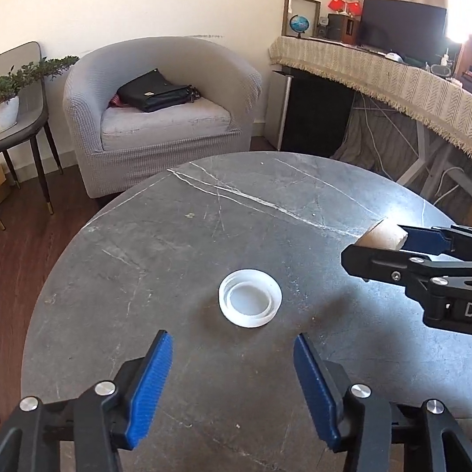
- the white lid at (251, 299) measured width: 4.1cm
- the round table at (146, 257) observed depth: 20.1cm
- estimated depth of the white lid at (251, 299): 17.6cm
